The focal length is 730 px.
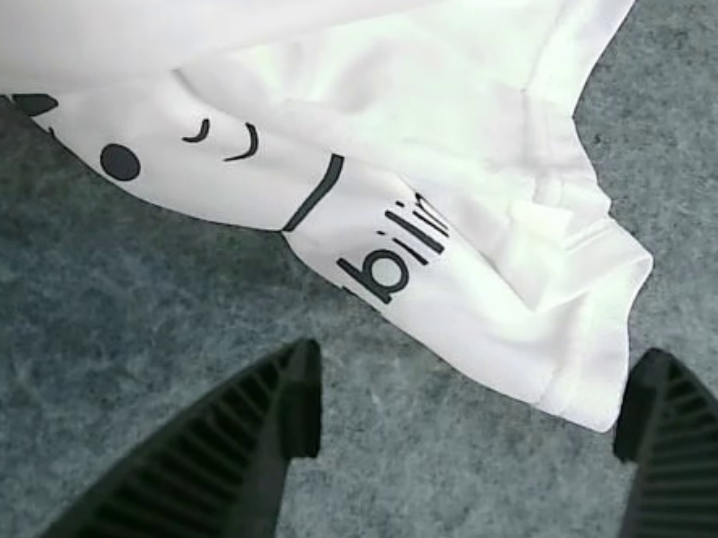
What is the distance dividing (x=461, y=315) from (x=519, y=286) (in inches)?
0.72

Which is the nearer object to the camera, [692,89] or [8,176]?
[8,176]

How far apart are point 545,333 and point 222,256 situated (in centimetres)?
9.0

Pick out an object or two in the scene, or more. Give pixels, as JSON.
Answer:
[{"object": "white shirt", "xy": [366, 33]}]

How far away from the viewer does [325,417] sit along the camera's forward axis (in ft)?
0.646

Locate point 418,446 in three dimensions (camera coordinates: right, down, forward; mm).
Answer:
(16, 47, 198)

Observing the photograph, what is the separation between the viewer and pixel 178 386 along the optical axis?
0.635ft

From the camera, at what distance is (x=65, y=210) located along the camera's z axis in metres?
0.202

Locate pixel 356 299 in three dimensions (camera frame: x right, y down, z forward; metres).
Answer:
(-0.001, 0.009, 0.206)

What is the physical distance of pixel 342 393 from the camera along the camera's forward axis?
0.199m

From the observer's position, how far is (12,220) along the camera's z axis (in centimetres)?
19.9

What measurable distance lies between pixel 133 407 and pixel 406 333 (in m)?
0.072

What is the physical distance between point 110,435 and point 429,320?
84mm

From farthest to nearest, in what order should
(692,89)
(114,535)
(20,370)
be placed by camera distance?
(692,89) → (20,370) → (114,535)

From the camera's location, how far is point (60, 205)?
0.202 metres

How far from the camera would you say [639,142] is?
0.767ft

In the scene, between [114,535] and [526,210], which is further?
[526,210]

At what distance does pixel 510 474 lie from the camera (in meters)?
0.200
